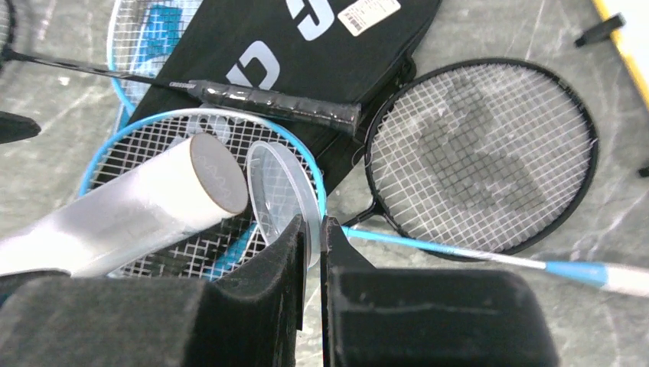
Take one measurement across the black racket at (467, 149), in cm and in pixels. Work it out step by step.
Physical size ≈ 22.8 cm
Opposite edges: (368, 129), (592, 175)
Size in the image = √((592 - 368)² + (175 - 129)²) = 229 px
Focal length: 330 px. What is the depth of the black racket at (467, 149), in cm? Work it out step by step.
Distance = focal length × physical size / size in the image = 330 × 22.8 / 229 = 32.9 cm
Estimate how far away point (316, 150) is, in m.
0.335
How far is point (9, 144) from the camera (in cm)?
38.3
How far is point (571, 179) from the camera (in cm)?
33.0
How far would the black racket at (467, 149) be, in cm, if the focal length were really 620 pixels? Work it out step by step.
Distance = focal length × physical size / size in the image = 620 × 22.8 / 229 = 61.7 cm
